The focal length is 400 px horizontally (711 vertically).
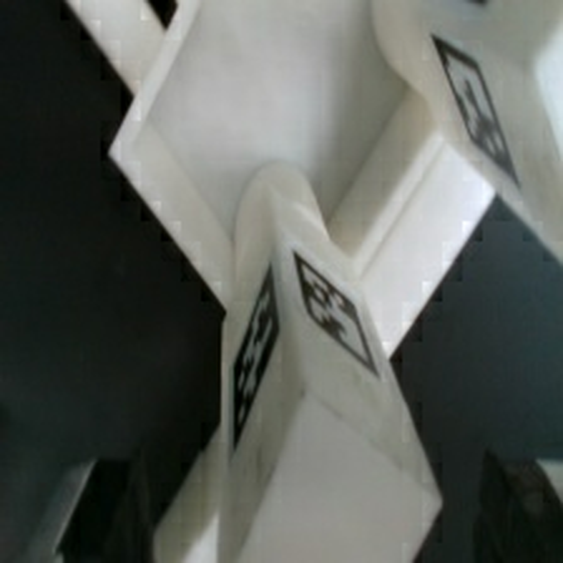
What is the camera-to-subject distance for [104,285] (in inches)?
5.89

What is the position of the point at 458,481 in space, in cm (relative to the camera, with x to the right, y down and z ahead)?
(8.7, 5.8, 20.0)

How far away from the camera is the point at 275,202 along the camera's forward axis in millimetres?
114

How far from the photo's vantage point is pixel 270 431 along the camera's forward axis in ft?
0.242

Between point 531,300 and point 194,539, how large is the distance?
0.155 metres

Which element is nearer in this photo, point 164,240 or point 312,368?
point 312,368

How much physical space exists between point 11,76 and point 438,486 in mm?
203

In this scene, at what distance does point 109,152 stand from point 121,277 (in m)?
0.027

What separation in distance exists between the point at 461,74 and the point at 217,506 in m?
0.114

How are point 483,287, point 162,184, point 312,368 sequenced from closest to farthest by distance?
point 312,368, point 162,184, point 483,287

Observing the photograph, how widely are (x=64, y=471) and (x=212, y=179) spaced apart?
0.097m

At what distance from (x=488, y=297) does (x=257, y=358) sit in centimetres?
12.6

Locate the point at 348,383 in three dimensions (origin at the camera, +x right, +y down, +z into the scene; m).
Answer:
(0.012, 0.012, 0.076)

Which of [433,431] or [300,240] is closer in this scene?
[300,240]

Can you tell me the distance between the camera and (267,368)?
3.28 inches

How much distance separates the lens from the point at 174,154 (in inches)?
5.47

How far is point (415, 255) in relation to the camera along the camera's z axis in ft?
0.424

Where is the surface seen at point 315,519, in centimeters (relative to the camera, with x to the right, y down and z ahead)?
(0.5, 2.4, 7.1)

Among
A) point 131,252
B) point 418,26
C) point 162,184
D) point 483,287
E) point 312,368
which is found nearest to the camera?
point 312,368

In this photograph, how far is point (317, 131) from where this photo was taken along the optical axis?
0.144 metres

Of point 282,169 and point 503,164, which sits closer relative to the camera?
point 503,164

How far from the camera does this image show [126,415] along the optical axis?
0.165 meters

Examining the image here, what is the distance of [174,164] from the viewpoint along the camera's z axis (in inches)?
5.38
